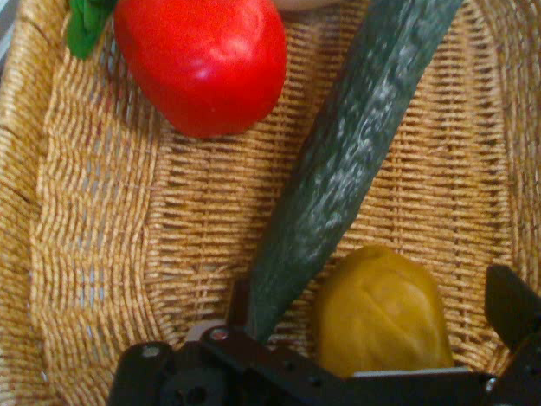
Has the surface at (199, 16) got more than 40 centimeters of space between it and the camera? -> Nope.
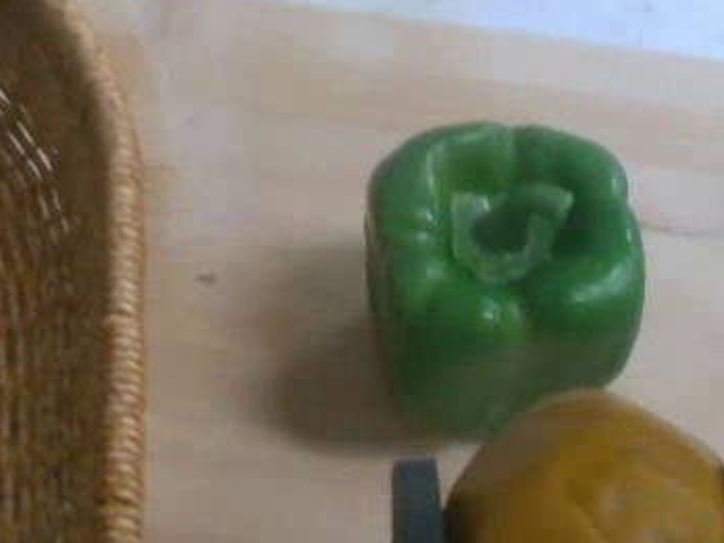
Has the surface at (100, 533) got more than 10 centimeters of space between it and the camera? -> Yep.
